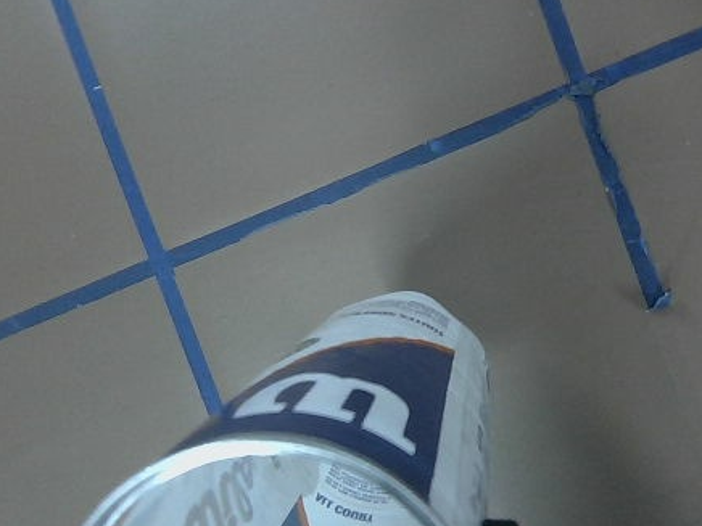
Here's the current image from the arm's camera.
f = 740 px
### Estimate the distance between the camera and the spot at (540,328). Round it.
38 centimeters

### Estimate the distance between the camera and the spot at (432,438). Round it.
16 centimeters

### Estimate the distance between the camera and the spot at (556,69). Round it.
37 centimeters

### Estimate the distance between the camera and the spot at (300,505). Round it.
23 centimeters

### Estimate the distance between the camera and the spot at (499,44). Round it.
38 centimeters

